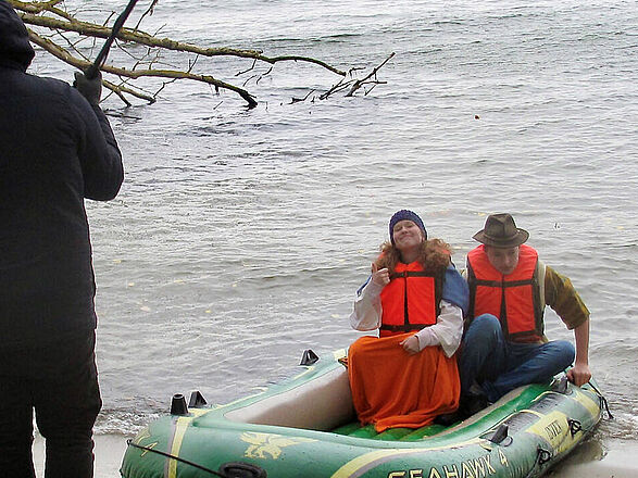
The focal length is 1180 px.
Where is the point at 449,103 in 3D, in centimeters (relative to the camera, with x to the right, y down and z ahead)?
(206, -214, 1871)

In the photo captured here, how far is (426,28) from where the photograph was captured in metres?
24.6

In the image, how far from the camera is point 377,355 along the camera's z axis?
20.3 ft

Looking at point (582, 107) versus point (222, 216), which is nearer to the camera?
point (222, 216)

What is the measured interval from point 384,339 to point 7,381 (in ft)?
10.00

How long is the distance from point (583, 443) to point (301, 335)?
311cm

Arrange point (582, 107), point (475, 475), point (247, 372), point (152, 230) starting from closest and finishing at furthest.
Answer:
point (475, 475) < point (247, 372) < point (152, 230) < point (582, 107)

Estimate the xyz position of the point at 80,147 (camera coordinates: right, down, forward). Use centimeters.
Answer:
(-67, -26, 335)

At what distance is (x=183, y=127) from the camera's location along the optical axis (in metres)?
18.0

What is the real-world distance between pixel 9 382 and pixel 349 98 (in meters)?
16.5

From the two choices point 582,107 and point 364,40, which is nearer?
point 582,107

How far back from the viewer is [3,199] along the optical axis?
3250 mm

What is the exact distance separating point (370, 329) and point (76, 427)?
3.08m

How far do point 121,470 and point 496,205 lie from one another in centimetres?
847

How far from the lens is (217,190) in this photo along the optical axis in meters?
14.4

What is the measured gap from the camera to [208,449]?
5.21 metres

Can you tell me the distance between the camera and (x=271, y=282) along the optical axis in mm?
10874

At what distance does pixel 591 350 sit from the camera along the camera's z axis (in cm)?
909

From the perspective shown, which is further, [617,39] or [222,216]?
[617,39]

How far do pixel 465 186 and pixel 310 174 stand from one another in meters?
2.06

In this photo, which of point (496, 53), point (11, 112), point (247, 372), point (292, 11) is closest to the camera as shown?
point (11, 112)

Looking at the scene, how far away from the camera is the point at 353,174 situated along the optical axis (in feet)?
48.9

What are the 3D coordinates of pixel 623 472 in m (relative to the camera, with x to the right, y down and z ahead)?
(1.73, 1.33, 6.64)
